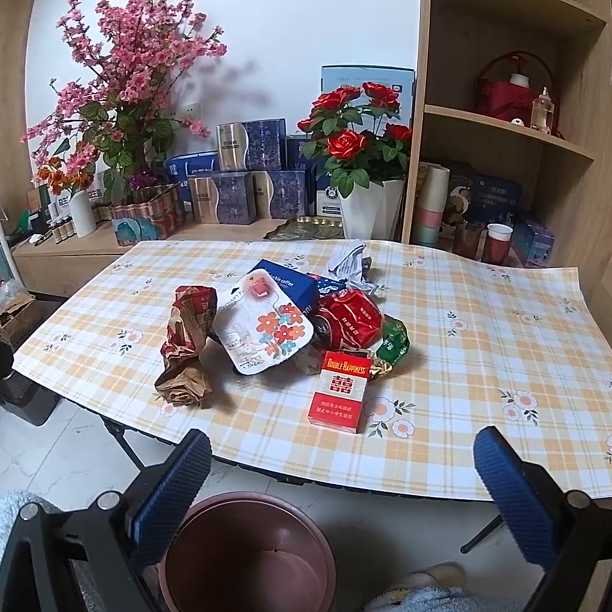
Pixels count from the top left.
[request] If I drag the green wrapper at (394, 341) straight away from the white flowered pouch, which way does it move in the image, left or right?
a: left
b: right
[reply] b
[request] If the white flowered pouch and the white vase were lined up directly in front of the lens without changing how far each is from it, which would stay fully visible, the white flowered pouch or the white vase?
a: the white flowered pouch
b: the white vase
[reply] a
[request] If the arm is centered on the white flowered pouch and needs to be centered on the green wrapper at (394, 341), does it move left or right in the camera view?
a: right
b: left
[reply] a
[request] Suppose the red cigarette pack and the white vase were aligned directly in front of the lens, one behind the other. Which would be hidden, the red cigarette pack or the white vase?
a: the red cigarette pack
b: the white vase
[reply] b
